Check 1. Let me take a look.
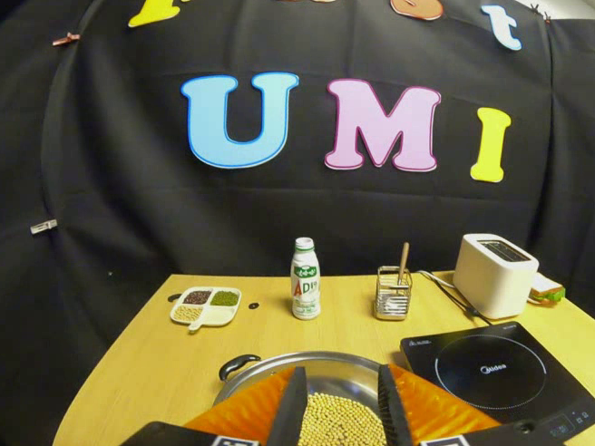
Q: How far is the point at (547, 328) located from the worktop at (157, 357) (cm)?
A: 84.8 centimetres
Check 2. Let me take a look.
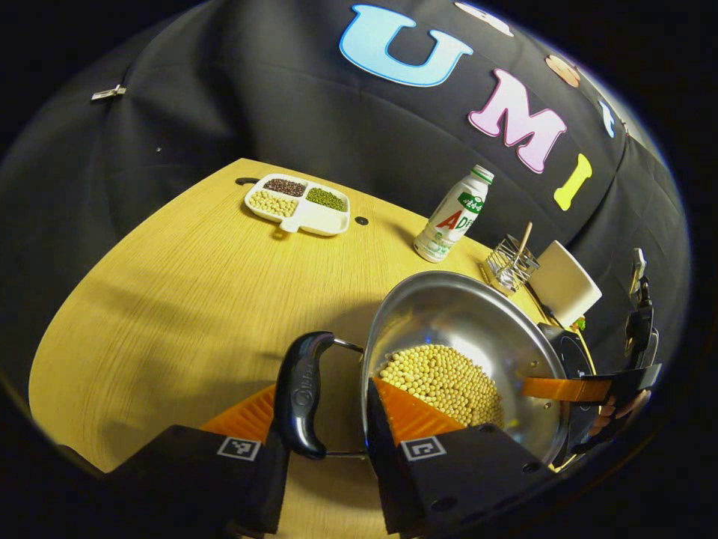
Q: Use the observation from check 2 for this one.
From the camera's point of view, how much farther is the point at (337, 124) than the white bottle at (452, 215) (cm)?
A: 9.3 centimetres
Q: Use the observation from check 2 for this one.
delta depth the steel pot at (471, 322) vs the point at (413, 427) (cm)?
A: 17.5 centimetres
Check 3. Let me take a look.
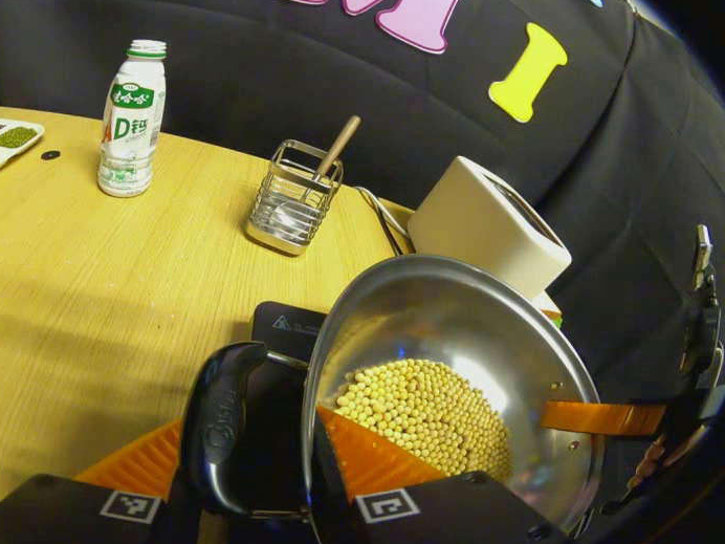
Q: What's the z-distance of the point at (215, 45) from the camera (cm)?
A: 38.3 centimetres
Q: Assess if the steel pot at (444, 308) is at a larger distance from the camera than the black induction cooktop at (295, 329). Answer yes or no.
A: yes
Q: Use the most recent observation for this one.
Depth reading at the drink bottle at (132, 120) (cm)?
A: 23.5 centimetres
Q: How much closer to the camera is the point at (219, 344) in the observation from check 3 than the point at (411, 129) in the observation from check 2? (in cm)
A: 23.5 centimetres
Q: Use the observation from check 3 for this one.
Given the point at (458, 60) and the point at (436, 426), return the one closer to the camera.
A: the point at (436, 426)
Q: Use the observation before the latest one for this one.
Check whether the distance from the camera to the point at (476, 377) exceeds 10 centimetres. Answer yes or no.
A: yes
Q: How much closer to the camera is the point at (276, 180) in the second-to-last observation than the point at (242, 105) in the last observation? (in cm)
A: 10.3 centimetres
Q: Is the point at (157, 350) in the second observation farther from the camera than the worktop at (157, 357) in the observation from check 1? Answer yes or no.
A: no
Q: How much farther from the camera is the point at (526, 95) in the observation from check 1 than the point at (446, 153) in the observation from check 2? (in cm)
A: 15.8 centimetres
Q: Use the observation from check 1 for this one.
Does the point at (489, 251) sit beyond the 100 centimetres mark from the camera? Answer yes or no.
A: no
